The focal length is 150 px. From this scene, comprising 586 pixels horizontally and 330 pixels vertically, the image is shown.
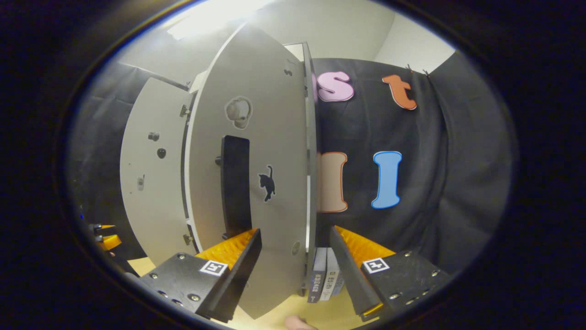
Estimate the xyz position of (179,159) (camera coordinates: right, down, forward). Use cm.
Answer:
(-43.7, -3.8, 43.5)

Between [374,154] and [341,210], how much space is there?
13.30 inches

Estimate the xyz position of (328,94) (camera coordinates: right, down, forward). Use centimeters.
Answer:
(17.6, -42.1, 63.6)

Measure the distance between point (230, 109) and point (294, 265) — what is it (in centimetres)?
36.2

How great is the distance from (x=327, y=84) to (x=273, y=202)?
725 mm

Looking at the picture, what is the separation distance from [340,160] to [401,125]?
0.396 m

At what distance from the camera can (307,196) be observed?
0.319 meters

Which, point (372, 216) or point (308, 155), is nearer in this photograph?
point (308, 155)

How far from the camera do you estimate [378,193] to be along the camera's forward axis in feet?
1.980

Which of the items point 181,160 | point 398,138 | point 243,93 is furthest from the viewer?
point 398,138

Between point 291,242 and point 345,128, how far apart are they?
1.902 ft

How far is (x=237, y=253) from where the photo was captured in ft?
0.286

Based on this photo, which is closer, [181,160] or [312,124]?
[312,124]

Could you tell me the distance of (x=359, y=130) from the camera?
2.009ft

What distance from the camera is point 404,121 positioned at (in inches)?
21.85

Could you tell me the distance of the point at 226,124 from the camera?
14.4 centimetres

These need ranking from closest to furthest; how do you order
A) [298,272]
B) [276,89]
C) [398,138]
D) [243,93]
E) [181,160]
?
[243,93]
[276,89]
[298,272]
[181,160]
[398,138]

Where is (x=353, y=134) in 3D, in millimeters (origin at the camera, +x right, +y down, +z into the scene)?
(273, -178, 620)

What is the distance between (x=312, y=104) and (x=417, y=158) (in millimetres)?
634

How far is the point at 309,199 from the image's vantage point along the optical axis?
1.039ft

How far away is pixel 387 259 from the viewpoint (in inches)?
2.39

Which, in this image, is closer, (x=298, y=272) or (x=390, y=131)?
(x=298, y=272)

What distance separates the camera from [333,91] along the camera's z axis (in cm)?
62.9
